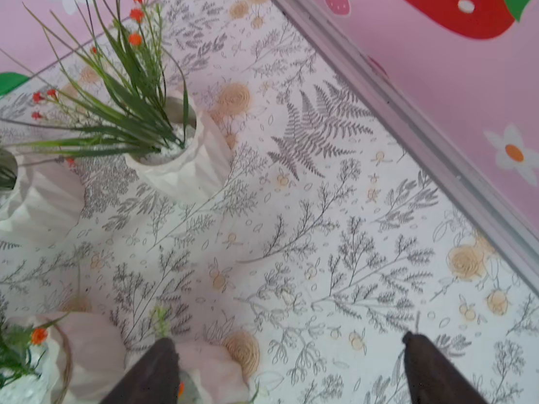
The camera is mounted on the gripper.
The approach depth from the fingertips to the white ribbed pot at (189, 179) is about 0.217 m.
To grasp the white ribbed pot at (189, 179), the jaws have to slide left.
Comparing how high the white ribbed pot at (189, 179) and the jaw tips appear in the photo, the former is higher.
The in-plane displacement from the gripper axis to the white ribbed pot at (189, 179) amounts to 0.098 m to the left and 0.058 m down.
